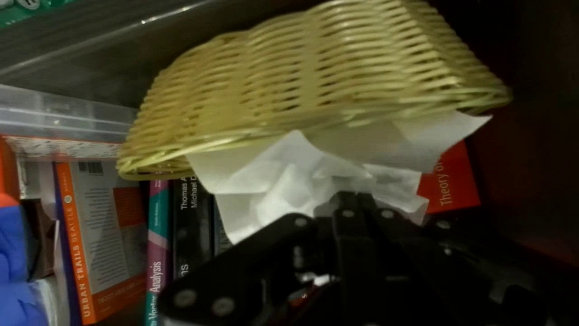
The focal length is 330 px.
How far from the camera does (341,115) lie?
12.9 cm

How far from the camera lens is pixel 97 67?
0.194 metres

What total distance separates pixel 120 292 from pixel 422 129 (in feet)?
1.127

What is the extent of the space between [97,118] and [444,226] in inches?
9.11

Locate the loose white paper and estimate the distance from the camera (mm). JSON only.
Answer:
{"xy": [291, 183], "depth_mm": 157}

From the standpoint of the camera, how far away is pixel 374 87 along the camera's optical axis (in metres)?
0.131

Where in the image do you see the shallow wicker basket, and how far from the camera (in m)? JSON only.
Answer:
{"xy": [307, 81], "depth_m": 0.139}

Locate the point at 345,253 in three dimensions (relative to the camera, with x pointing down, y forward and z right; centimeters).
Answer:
(2.6, 9.5, 1.6)

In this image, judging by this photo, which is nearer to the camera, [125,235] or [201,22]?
[201,22]

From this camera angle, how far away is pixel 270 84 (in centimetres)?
14.3

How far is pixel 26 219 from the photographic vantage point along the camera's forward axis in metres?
0.293

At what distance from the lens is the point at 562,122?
15.2 centimetres

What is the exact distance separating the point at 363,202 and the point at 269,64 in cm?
7.3

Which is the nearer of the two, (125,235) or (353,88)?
(353,88)

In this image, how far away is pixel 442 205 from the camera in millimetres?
262

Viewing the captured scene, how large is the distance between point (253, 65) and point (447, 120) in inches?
3.48

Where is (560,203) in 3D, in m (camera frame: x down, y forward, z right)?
(0.021, 0.172, 0.140)

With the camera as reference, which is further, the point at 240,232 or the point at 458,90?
the point at 240,232

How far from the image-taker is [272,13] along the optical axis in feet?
0.549
